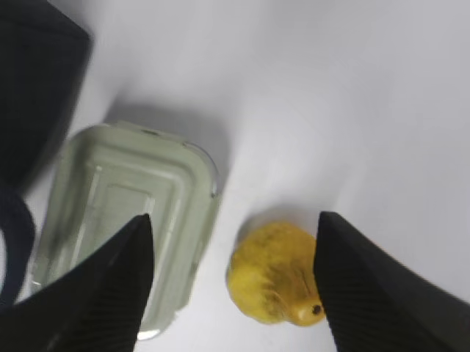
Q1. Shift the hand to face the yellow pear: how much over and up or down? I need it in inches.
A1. 1.0 in to the right, 3.6 in down

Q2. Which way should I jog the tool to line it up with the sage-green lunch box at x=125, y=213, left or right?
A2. left

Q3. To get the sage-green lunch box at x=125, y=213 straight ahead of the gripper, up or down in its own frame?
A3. down

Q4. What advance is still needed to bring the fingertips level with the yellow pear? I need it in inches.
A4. approximately 3.3 in

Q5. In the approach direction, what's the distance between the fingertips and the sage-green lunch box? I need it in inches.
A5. approximately 3.9 in

